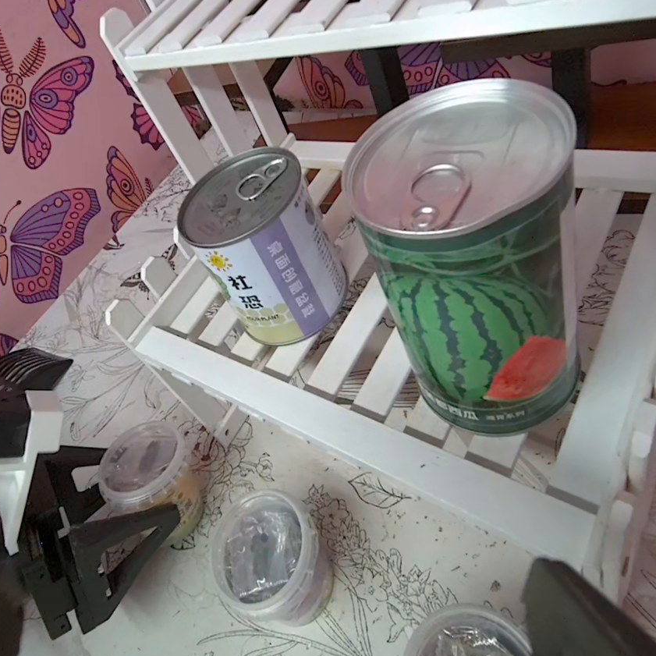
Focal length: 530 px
### What's farther from the viewpoint: the pale-labelled can at [249, 214] or the green can at [462, 165]?
The pale-labelled can.

### will need to grip the pale-labelled can at [249, 214], how wide is it
Measure in meters. Roughly is fine.
0.06 meters.

### Quick question, how long is the pale-labelled can at [249, 214] (meters)? Roughly is fine.
0.11 meters.

### What's the 3D distance the green can at [462, 165] to the pale-labelled can at [249, 214] (meters)? Roughly is fine.
0.13 meters.

